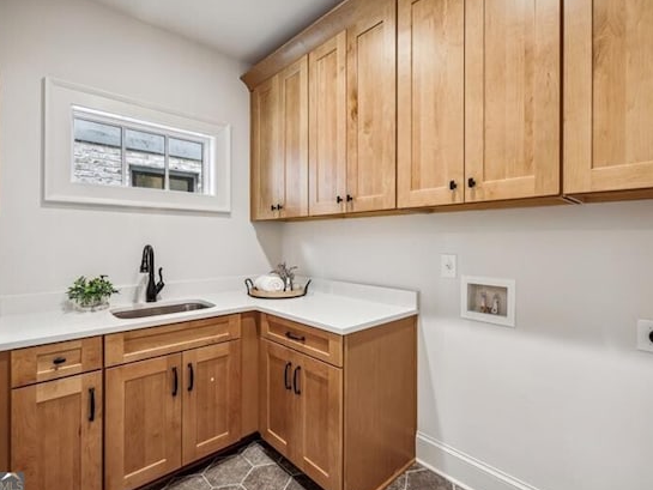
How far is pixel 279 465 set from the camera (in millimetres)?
1891

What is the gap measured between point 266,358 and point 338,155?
124 centimetres

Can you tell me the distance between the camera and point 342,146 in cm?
189

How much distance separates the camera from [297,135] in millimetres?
2193

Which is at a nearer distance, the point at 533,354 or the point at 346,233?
the point at 533,354

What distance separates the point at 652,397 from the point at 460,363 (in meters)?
0.72

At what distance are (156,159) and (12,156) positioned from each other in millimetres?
712

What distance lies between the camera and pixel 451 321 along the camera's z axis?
5.80 ft

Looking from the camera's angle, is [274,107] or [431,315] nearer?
[431,315]

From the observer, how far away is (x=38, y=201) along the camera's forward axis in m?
1.86

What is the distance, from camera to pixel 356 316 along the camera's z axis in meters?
1.73

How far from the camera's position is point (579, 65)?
1.08 meters

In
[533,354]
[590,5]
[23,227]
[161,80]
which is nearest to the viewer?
[590,5]

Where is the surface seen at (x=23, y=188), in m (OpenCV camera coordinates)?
(-1.57, -0.29, 1.81)

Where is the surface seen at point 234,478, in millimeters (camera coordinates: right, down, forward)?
(-471, 1197, 1784)

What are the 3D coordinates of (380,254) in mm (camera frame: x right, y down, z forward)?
(336, 59, 2123)

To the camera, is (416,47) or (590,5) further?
(416,47)

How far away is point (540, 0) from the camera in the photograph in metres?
1.15

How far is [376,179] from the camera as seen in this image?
5.66 ft

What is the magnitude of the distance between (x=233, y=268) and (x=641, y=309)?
2302mm

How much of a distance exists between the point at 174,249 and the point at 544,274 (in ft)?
6.98

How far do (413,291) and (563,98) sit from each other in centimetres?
113

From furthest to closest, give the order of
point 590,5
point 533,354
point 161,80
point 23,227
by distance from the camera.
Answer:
point 161,80 > point 23,227 > point 533,354 > point 590,5
